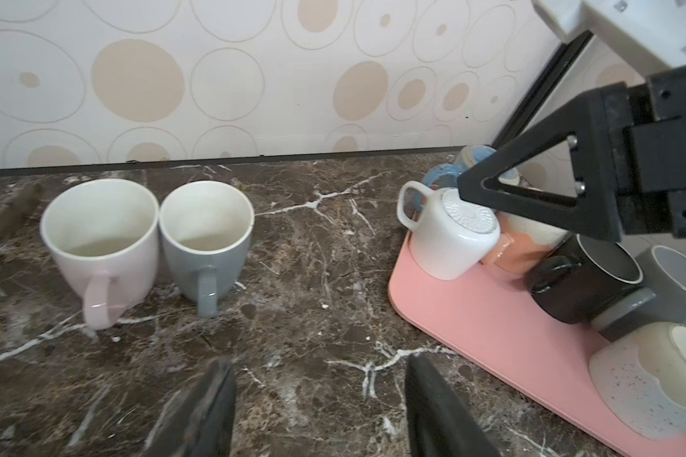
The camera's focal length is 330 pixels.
In the photo, the speckled mug near x=662, y=384 is found to the right of the gripper.
In the photo, the grey mug near x=206, y=236 is found to the left of the gripper.
In the photo, the pink mug near x=98, y=241 is found to the left of the gripper.
In the photo, the pink tray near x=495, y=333 is found to the right of the gripper.
The camera's distance to the pink tray comes out to 0.404 metres.
Along the tool axis, the grey mug near x=206, y=236 sits beyond the tool tip by 0.221 metres.
Moving straight along its axis, the tool tip reaches the level of the speckled mug near x=662, y=384 after 0.147 metres.
The camera's distance to the pink mug near x=98, y=241 comes out to 0.299 metres.
